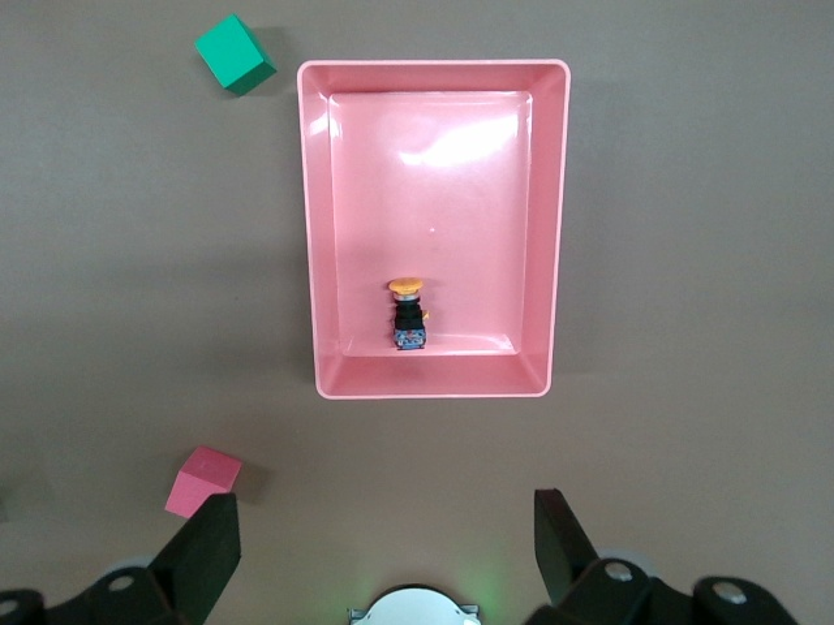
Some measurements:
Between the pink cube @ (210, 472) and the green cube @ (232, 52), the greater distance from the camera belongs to the pink cube.
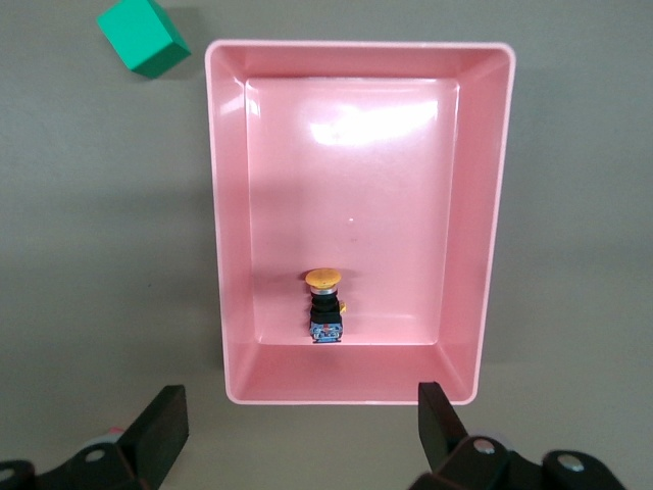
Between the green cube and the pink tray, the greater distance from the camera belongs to the pink tray.
